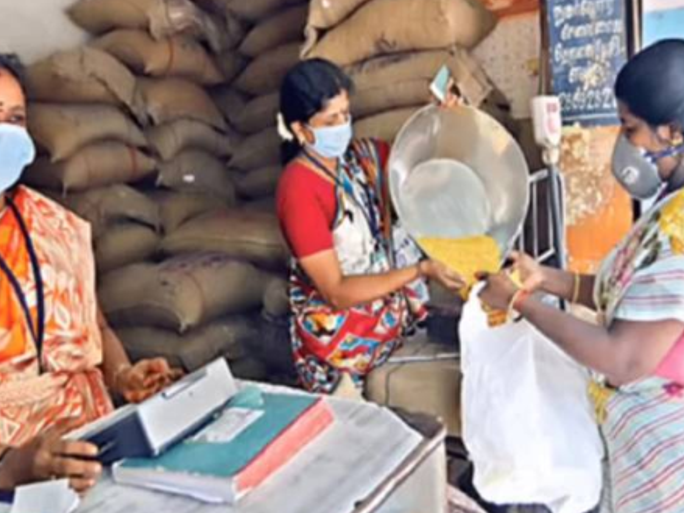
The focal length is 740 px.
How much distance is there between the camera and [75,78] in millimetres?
2417

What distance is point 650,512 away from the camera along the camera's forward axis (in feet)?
4.12

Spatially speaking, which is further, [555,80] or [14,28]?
[14,28]

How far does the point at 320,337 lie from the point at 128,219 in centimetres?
111

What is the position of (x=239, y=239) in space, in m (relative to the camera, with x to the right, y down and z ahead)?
(-0.35, -0.06, 2.59)

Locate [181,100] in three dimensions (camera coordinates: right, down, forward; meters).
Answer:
(-0.59, -0.58, 2.78)

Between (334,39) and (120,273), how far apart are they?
3.49 feet

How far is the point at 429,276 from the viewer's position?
180 centimetres

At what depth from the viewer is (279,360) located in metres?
2.58

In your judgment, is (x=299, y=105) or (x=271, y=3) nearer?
(x=299, y=105)

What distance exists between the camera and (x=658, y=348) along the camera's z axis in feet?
3.70

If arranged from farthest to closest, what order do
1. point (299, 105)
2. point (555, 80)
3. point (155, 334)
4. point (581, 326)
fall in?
point (155, 334) > point (555, 80) > point (299, 105) > point (581, 326)

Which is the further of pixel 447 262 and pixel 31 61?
pixel 31 61

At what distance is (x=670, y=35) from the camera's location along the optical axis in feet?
6.69

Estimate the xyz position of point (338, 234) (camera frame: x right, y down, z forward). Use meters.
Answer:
(-0.01, -0.05, 1.83)

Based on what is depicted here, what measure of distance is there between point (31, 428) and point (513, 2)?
1.81 meters

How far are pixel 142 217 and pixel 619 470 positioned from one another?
73.8 inches

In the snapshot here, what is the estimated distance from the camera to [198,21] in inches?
108

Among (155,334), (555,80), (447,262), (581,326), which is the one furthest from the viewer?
(155,334)

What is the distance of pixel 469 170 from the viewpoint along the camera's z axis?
1.46 meters

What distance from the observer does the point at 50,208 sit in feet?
4.40

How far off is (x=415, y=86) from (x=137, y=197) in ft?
3.54

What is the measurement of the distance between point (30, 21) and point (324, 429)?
7.57 feet
